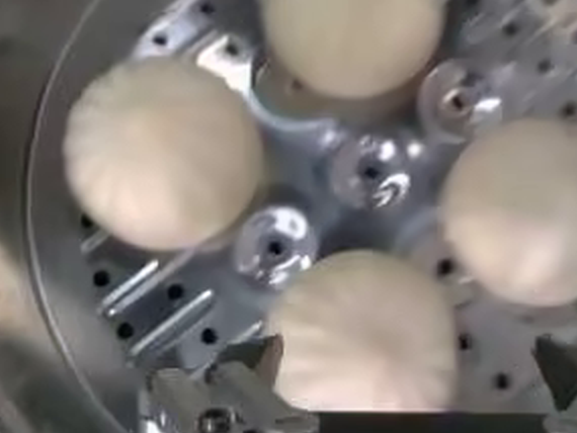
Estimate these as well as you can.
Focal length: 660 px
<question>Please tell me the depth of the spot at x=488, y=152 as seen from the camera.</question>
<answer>Depth: 0.247 m.</answer>
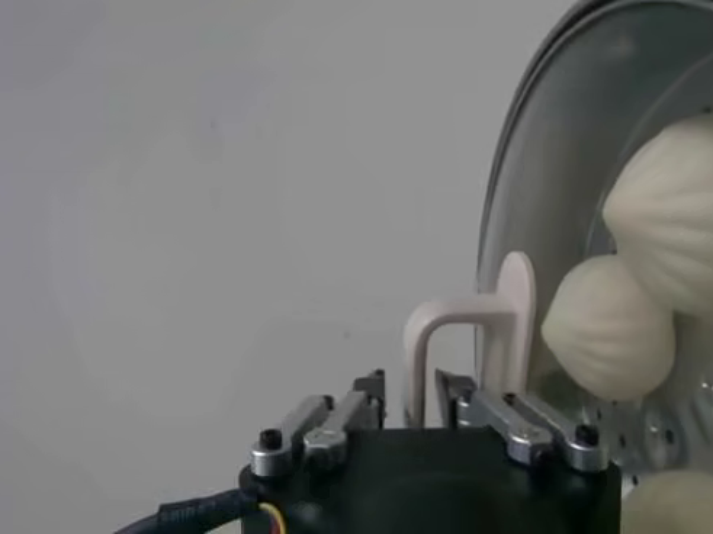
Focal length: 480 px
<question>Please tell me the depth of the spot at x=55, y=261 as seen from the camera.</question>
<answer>Depth: 0.532 m.</answer>
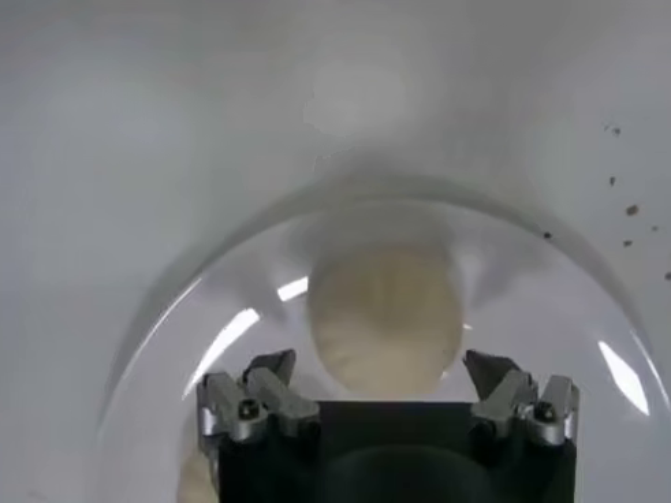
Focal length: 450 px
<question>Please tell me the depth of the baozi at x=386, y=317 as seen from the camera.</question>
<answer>Depth: 0.245 m.</answer>
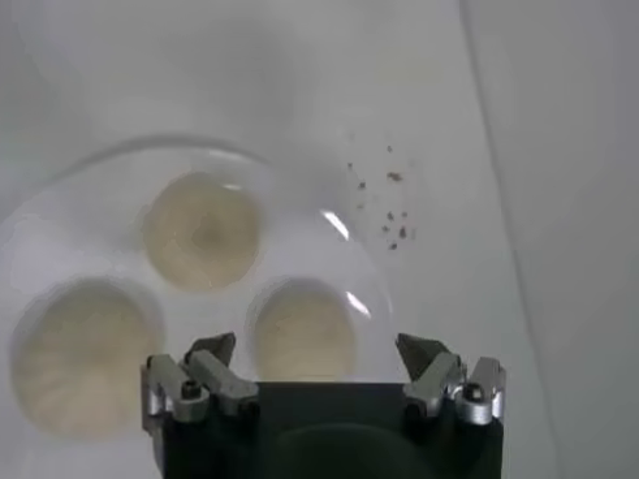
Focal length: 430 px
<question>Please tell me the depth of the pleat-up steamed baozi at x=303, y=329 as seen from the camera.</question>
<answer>Depth: 0.336 m.</answer>
